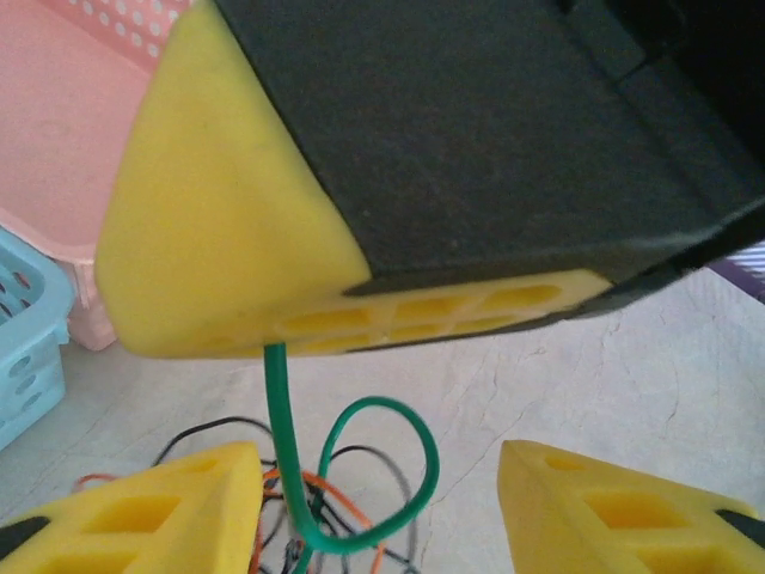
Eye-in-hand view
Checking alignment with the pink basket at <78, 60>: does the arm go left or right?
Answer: left
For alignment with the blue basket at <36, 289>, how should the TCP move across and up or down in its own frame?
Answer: left 0.118m, then up 0.002m
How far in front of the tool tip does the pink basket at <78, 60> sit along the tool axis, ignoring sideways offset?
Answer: 0.307m
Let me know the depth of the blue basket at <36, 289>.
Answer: 0.160m
